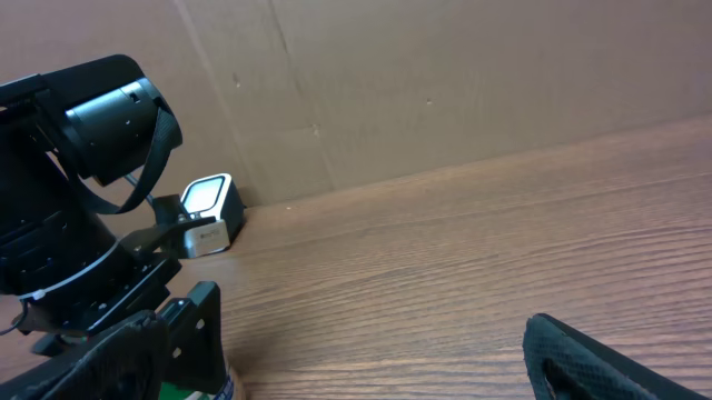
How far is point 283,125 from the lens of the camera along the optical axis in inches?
24.47

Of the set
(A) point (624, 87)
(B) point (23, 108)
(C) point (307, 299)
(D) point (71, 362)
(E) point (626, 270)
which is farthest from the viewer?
(A) point (624, 87)

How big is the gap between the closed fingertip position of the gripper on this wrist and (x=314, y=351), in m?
0.265

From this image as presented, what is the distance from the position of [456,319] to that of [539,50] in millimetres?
412

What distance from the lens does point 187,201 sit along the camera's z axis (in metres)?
0.594

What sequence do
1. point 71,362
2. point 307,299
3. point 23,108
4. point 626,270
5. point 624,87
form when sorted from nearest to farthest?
point 71,362, point 23,108, point 626,270, point 307,299, point 624,87

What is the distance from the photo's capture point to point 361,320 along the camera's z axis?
35.2 centimetres

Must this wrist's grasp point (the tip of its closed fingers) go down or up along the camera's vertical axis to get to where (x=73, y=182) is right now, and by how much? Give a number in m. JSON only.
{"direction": "up", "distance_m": 0.044}

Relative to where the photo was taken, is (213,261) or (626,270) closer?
(626,270)

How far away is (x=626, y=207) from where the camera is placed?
0.390 metres

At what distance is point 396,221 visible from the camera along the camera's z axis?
1.639ft

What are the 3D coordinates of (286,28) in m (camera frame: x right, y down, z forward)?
(-0.101, -0.259, 0.547)

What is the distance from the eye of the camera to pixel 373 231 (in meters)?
0.496

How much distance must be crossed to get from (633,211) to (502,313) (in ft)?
0.665

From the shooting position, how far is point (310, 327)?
364mm

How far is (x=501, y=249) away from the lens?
38.8 centimetres

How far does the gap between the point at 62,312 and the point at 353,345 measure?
0.717 feet

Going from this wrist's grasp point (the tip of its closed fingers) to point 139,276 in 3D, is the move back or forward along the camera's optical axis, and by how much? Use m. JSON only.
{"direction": "forward", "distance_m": 0.131}

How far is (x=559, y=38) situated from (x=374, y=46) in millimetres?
261

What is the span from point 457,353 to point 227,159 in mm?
532

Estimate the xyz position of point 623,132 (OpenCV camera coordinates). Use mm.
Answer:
(412, -100, 543)

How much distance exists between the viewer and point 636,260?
1.060 feet

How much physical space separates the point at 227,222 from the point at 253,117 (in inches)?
7.41

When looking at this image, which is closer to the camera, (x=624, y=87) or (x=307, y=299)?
(x=307, y=299)

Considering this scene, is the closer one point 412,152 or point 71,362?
point 71,362

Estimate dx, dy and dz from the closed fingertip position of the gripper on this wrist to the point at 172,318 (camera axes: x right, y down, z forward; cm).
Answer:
(-10.6, 3.6, 11.7)

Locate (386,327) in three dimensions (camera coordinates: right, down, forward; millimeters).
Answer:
(32, 121, 336)
